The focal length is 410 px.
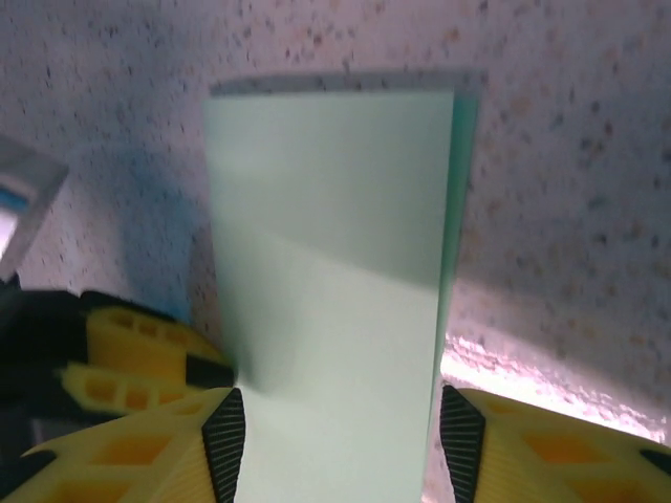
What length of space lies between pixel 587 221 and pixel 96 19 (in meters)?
0.20

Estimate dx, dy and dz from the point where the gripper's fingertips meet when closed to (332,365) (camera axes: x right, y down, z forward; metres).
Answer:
(-0.003, 0.004, 0.053)

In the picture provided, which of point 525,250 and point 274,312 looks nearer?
point 525,250

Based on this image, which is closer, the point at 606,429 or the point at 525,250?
the point at 606,429

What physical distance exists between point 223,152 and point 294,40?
0.159 ft

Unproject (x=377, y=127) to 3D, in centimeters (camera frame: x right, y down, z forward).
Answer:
(1.2, -3.7, 11.7)

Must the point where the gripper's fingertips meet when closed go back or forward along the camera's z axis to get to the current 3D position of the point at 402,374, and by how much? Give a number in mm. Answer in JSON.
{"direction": "forward", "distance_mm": 38}

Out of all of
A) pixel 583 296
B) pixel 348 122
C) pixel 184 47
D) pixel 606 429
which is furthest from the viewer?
pixel 184 47

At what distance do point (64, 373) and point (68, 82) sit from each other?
151 millimetres

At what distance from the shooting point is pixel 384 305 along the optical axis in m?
0.13

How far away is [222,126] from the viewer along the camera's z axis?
5.89 inches

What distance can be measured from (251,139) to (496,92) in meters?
0.08

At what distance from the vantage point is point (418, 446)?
13.4 cm

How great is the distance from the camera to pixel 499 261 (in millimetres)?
106

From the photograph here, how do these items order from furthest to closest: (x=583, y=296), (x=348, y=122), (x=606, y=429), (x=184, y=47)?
(x=184, y=47) → (x=348, y=122) → (x=583, y=296) → (x=606, y=429)

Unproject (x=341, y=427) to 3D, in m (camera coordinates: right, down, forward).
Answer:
(0.002, 0.063, 0.151)

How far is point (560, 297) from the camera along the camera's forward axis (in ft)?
0.33

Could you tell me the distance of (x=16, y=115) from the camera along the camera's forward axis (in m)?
0.24

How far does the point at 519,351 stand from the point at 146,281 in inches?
6.71

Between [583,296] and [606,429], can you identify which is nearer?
[606,429]

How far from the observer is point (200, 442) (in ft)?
0.22

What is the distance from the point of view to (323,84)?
0.12 metres

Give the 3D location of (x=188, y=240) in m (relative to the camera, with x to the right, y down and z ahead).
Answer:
(-0.064, -0.007, 0.176)

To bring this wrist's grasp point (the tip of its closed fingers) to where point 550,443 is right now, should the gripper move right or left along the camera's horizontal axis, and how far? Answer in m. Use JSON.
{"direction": "right", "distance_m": 0.035}

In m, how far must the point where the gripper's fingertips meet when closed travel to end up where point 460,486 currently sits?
0.03

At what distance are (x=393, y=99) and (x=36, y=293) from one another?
0.15 m

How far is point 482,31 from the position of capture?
96mm
